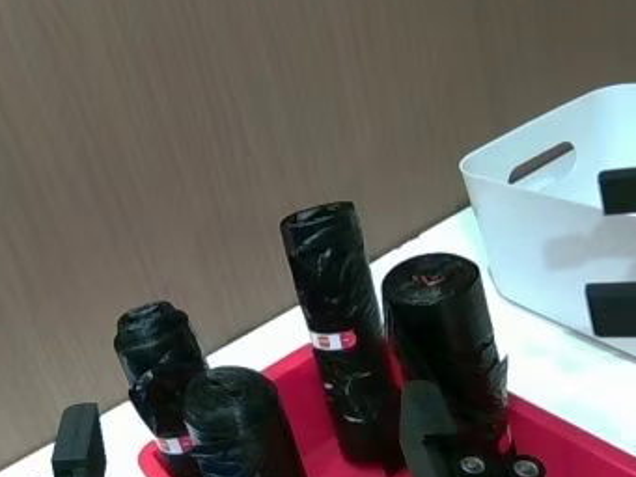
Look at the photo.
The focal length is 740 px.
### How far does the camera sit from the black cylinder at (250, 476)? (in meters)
0.304 m.

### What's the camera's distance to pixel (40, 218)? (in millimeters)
528 mm.

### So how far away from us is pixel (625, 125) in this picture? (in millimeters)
652 mm.

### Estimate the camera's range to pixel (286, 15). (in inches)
23.6 in.

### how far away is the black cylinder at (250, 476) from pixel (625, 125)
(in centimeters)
49.0 cm.

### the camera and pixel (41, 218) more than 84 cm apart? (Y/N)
N.

